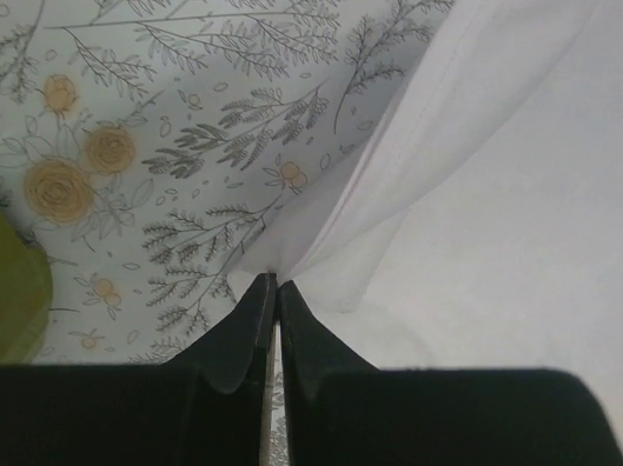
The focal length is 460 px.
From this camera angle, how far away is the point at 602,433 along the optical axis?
0.106 feet

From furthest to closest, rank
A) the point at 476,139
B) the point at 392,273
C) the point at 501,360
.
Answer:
the point at 501,360, the point at 392,273, the point at 476,139

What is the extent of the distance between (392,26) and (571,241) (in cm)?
18.1

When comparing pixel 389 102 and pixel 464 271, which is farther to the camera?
pixel 464 271

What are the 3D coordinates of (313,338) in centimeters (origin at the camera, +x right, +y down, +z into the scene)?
(0.0, 2.1, 9.2)

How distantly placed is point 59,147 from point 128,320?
0.116m

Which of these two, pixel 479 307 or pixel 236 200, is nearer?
pixel 236 200

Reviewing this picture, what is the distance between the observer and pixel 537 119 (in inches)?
11.02

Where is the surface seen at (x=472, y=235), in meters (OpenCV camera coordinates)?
(0.102, 0.002, 0.300)

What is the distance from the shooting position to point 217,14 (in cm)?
24.0

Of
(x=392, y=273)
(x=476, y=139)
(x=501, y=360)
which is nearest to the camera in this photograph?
(x=476, y=139)

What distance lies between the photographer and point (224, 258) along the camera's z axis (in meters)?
0.286

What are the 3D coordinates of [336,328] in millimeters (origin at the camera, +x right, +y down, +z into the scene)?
(16, 64, 311)

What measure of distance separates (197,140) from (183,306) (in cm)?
10.7

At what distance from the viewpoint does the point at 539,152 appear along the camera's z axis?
287mm

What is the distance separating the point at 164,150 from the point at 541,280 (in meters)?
0.257

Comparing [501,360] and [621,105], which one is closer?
[621,105]

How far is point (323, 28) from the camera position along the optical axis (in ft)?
0.816

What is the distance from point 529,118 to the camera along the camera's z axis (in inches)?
10.98

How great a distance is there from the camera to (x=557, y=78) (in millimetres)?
273

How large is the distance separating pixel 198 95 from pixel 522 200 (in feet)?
0.678

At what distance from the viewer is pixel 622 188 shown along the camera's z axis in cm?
30.2

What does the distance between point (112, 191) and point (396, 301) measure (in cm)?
19.2
